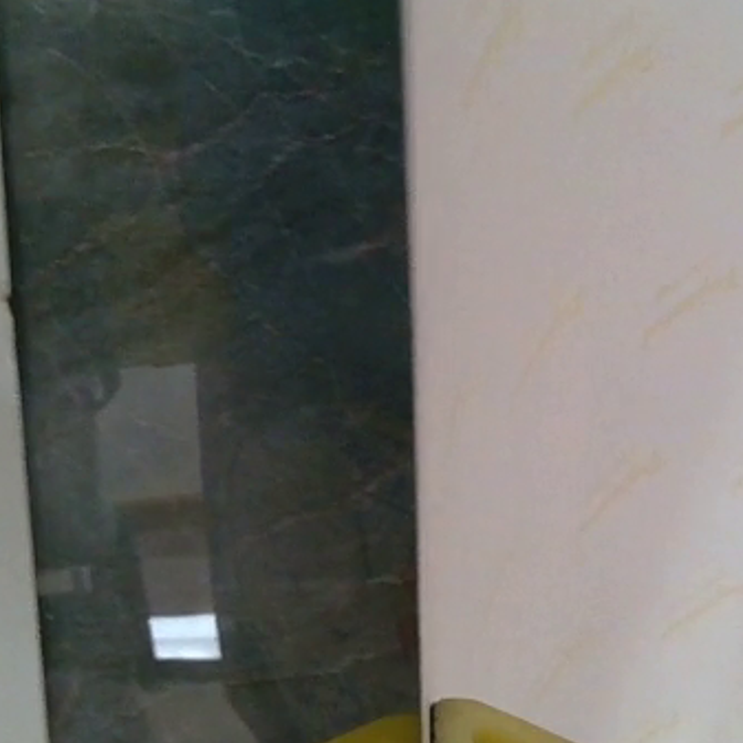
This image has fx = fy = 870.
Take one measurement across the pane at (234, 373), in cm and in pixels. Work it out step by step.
True span ≈ 7.9 cm
Endpoints: (22, 381), (408, 368)
Span in pixels = √((408 − 22)² + (381 − 368)²) = 386 px
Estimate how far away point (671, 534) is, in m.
0.223
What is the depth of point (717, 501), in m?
0.224
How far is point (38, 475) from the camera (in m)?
0.178
